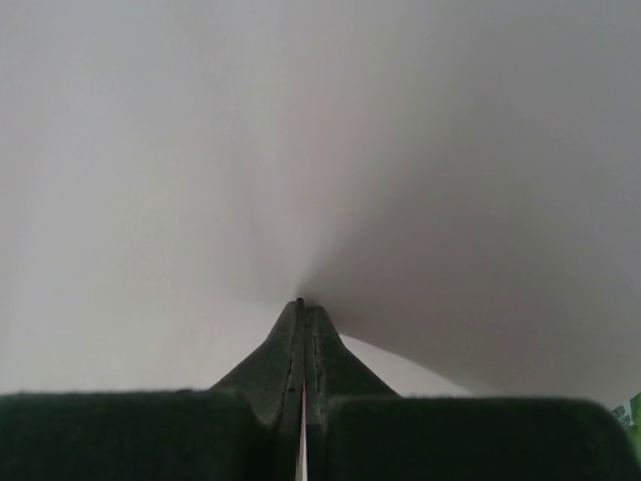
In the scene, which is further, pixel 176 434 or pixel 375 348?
pixel 375 348

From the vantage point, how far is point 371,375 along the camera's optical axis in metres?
0.090

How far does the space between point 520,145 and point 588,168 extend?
1.9 cm

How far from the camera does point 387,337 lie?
159mm

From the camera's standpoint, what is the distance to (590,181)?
13.4cm

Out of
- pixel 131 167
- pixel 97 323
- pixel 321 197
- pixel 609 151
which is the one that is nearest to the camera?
pixel 609 151

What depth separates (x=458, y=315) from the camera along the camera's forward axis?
0.495 ft

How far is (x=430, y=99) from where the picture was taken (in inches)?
5.54

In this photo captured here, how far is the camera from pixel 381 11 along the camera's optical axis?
0.459ft

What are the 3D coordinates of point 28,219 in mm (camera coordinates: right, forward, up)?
(-123, 202, 9)

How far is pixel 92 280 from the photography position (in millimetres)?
198

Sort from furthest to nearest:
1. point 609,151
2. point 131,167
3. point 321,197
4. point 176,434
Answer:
1. point 131,167
2. point 321,197
3. point 609,151
4. point 176,434

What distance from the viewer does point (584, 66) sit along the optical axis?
5.07 inches

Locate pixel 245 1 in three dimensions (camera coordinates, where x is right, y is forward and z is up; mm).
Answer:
(-23, 151, 73)

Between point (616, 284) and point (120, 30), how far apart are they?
17.6 cm

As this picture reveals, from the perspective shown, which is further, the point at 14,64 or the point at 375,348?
the point at 14,64

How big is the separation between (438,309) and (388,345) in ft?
0.068

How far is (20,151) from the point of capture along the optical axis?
19.4 centimetres

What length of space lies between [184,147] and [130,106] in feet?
0.085

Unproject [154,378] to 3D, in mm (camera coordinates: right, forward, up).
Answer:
(-68, 197, -56)

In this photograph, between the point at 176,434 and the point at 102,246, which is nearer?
the point at 176,434

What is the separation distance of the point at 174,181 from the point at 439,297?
0.099m

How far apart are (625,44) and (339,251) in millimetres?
95
